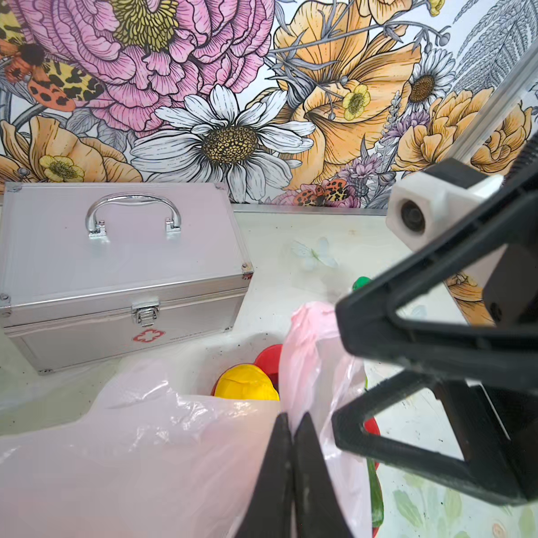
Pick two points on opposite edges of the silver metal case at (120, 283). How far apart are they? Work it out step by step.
Physical span ≈ 21.0 cm
Edge pixels: (120, 183), (120, 355)
Span in pixels = 355 - 183 = 172 px
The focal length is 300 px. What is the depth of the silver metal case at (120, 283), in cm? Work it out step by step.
Depth = focal length × physical span / span in pixels = 300 × 21.0 / 172 = 36.6 cm
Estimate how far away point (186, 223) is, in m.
0.388
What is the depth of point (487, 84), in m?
0.657
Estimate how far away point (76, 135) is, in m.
0.474
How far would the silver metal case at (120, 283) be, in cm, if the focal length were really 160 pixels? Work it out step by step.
Depth = focal length × physical span / span in pixels = 160 × 21.0 / 172 = 19.5 cm
